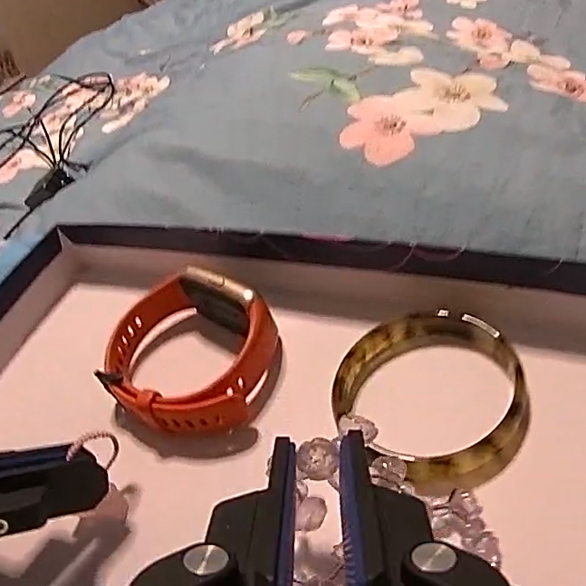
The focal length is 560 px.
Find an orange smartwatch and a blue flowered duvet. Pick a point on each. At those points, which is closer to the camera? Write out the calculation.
Orange smartwatch: at (231, 305), depth ≈ 20.4 cm
Blue flowered duvet: at (553, 64), depth ≈ 51.8 cm
Depths: 20.4 < 51.8
Closer to the camera: orange smartwatch
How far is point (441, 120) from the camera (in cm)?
41.2
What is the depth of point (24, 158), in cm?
73.2
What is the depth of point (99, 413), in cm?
20.9
